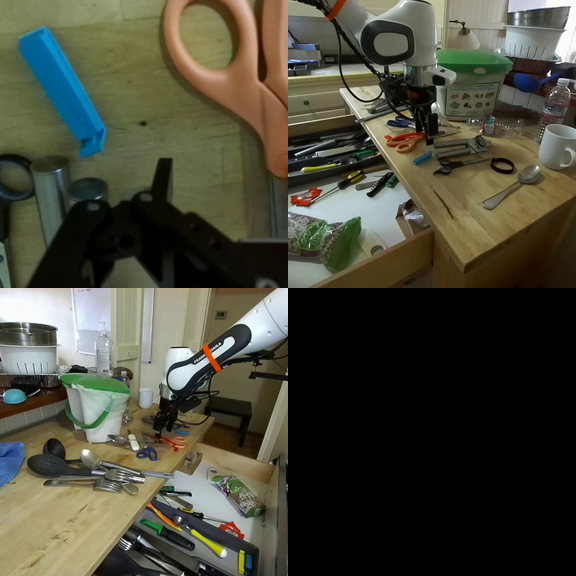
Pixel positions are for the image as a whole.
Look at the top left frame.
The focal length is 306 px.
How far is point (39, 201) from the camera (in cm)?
16.1
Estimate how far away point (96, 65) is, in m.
0.148
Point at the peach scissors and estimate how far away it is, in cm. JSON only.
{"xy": [249, 101], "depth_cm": 15.0}
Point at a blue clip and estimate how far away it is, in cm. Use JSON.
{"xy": [61, 92], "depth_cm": 14.2}
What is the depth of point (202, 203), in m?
0.183
